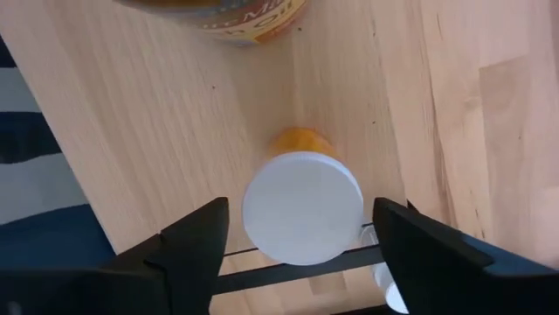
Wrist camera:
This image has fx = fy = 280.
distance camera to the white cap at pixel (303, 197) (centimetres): 10.0
